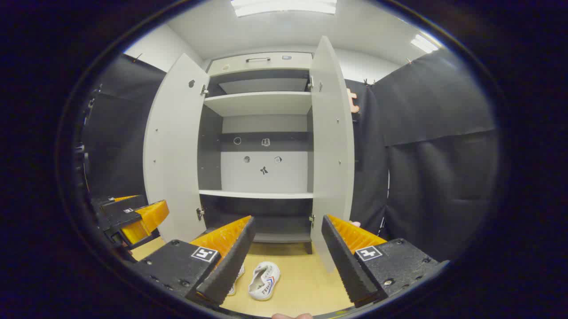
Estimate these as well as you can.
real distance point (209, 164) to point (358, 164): 103 centimeters
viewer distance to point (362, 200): 102 centimeters
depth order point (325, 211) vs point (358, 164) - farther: Point (358, 164)
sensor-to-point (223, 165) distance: 75 centimeters
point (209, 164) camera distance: 61 centimeters
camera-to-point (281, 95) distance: 53 centimeters
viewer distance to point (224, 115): 71 centimeters
